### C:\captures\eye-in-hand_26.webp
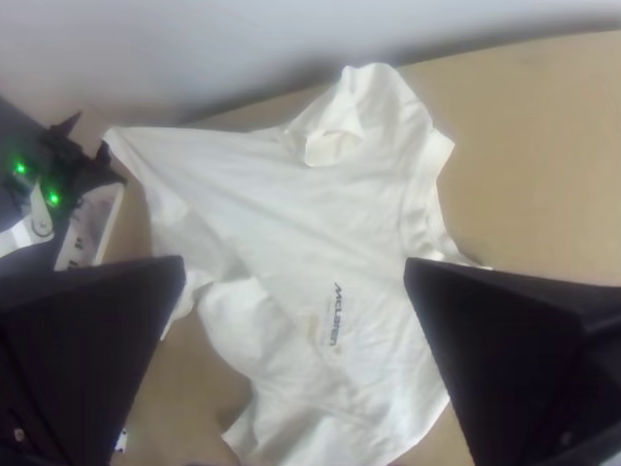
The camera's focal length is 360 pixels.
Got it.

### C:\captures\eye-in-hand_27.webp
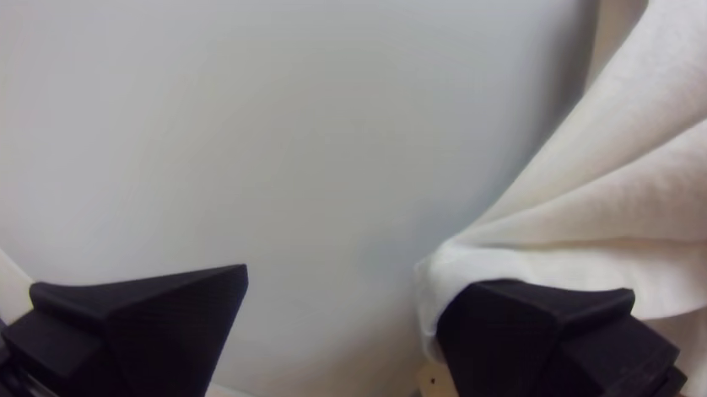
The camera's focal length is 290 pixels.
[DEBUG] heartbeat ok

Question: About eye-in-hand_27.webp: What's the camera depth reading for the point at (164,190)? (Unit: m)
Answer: 0.322 metres

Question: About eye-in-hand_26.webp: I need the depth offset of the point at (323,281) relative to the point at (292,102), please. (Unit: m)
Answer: -0.178 metres

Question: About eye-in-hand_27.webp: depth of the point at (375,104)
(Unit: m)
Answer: 0.316 metres

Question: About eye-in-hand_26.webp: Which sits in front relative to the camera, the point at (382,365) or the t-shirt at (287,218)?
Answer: the point at (382,365)

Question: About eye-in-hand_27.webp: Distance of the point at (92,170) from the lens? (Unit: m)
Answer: 0.301 metres

